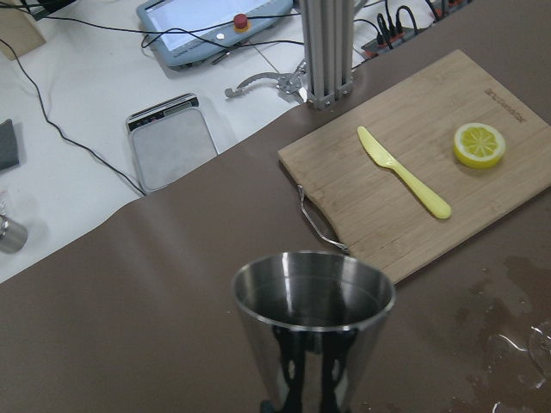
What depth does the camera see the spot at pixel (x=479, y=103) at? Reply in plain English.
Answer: About 56.7 centimetres.
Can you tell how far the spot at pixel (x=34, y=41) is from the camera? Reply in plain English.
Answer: I'd say 91.5 centimetres.
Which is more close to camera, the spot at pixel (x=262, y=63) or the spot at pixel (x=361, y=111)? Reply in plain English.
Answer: It's the spot at pixel (x=361, y=111).
